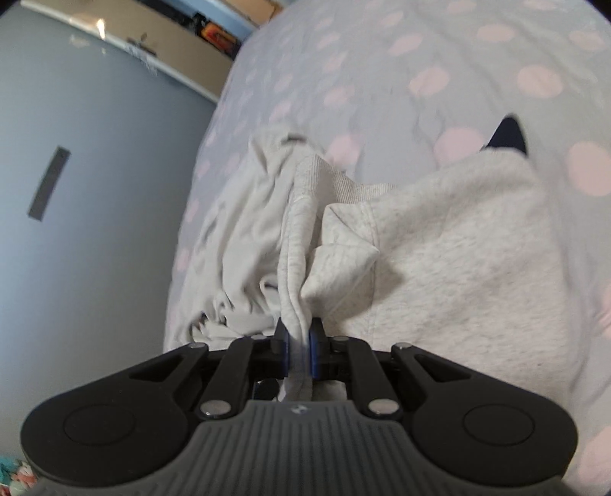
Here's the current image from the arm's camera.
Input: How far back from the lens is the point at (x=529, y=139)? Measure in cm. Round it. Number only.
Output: 23
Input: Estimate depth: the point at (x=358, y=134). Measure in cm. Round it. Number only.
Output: 41
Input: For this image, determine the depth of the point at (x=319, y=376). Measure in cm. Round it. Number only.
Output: 9
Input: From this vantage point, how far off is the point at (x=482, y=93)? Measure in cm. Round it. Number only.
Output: 29
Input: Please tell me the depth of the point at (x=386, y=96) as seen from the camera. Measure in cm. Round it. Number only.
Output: 40
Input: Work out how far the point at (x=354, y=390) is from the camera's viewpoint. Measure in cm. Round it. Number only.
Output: 7
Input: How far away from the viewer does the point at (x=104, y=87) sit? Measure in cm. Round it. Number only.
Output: 118
